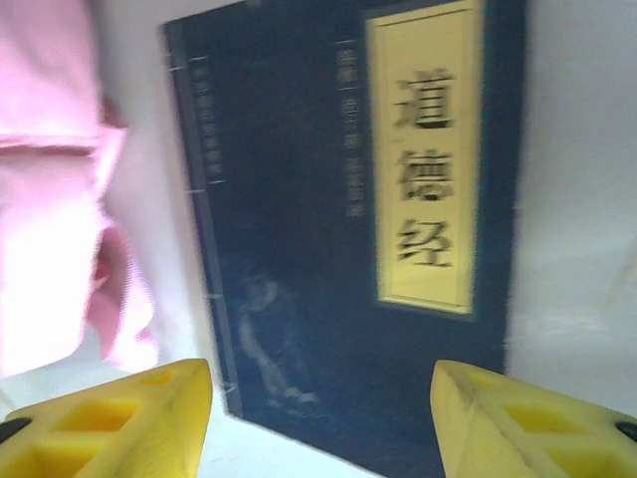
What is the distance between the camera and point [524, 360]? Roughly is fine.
13cm
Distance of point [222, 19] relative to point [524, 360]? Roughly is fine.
16cm
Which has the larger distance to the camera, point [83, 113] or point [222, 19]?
point [83, 113]
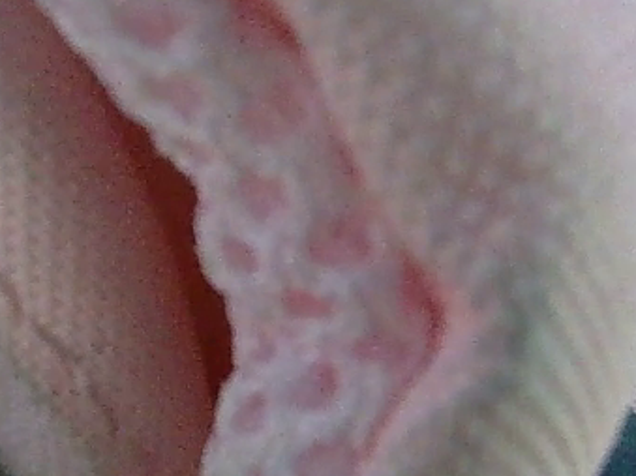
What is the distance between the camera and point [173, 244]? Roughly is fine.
7cm
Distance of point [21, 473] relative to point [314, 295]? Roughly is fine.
3cm
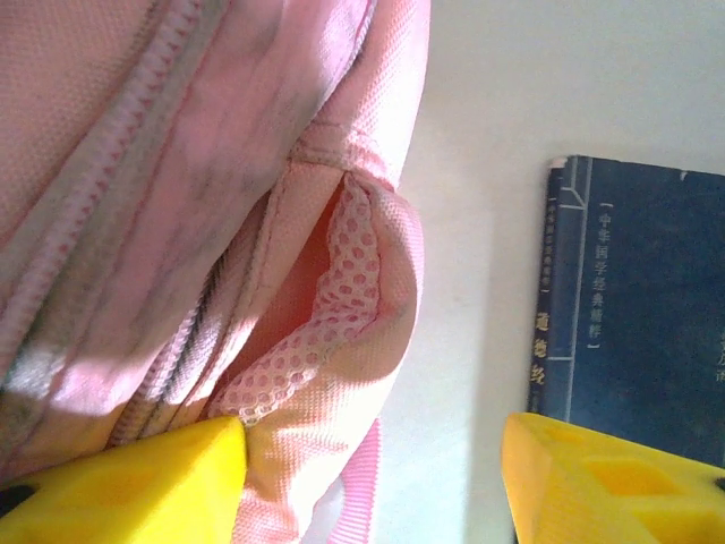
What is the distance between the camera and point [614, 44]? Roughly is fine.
15cm
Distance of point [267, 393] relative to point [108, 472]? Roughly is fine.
3cm
